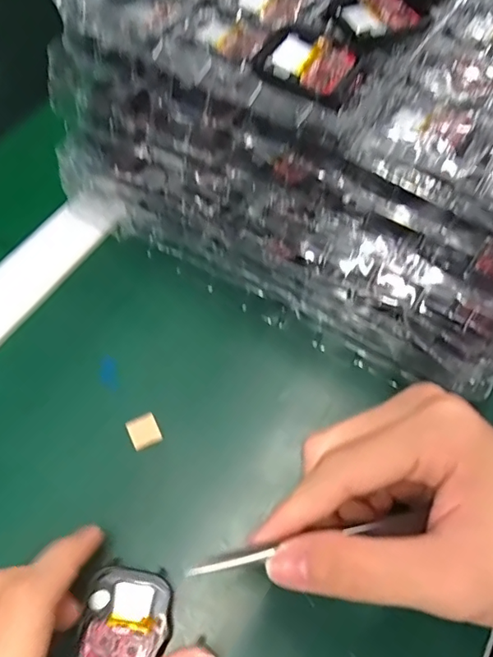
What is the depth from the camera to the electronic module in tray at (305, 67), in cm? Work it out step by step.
Opposite edges: (264, 42), (355, 79)
Real size parallel to the image plane: about 4.4 cm
Size in pixels = sqrt((355 - 264)^2 + (79 - 42)^2) = 98 px
Focal length: about 510 px
Depth = focal length * real size / size in pixels = 510 * 4.4 / 98 = 22.9 cm
